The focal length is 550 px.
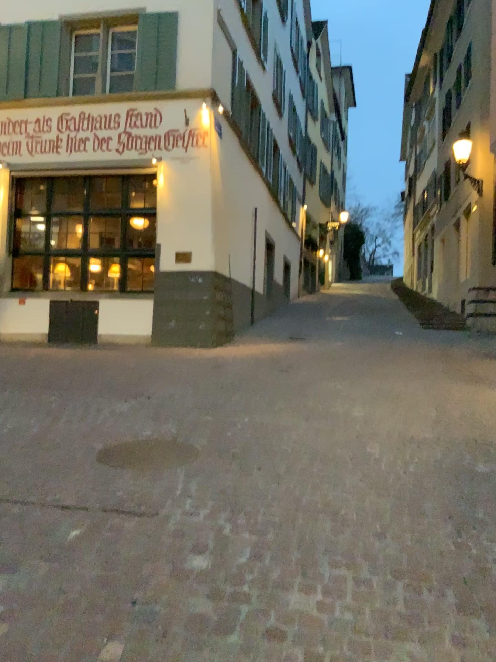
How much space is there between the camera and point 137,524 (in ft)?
9.04

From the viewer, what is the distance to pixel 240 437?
432cm

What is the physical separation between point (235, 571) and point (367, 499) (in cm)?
112

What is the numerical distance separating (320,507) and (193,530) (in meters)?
0.75

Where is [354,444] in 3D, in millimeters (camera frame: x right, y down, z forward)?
(837, 946, 4297)

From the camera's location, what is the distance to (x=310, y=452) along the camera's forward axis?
4.03 metres

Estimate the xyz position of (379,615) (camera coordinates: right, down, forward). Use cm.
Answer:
(51, 111, 209)

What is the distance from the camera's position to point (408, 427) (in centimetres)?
496

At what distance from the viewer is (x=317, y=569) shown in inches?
94.2

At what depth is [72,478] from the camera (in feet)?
11.0

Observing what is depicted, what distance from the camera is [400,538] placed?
272cm

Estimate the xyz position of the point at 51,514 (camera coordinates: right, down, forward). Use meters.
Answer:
(-1.01, 0.98, 2.83)

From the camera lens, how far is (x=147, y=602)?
213 cm

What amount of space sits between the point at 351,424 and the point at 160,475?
2.06 meters

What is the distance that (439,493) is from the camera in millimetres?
3326

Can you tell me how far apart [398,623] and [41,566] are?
1.48m
